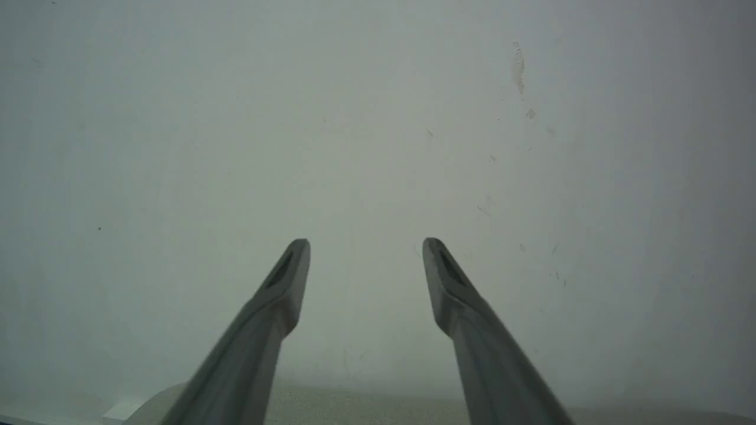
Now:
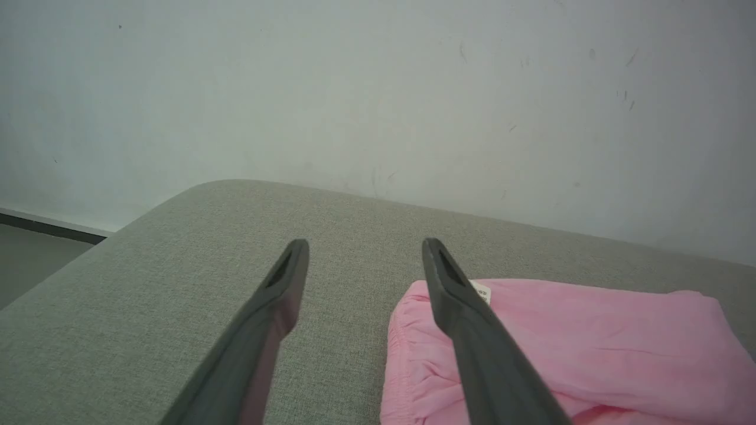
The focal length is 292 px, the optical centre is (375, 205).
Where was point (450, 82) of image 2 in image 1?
[420, 275]
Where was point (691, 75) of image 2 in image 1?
[622, 261]
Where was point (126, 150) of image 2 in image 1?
[84, 334]
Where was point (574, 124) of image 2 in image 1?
[534, 307]
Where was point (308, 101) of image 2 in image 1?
hidden
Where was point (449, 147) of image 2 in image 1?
[424, 331]
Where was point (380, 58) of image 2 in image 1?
[355, 256]
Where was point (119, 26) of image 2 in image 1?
[107, 220]
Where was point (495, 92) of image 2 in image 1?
hidden
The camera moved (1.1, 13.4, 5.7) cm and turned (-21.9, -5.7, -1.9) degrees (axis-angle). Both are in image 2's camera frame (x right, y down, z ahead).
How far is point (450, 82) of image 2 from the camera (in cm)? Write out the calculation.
Same point in image 1: (420, 275)
Lens distortion: small
Corrected for the turn = (420, 275) rotated by (21.9, 5.7, 1.9) degrees = (449, 164)
Parallax in y = 164 − 82 = 82 px
Pixels from centre = 164 − 205 = -41 px
Depth = (focal length × move down − pixels from centre × move ahead) / parallax = (292 × 13.4 − (-41) × 5.7) / 82 = (3912.8 − (-233.7)) / 82 = 4146.5 / 82 = 50.6 cm
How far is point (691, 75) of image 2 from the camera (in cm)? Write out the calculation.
Same point in image 1: (622, 261)
Lens distortion: too large to triangulate
Depth by eye ≈ 43.5 cm
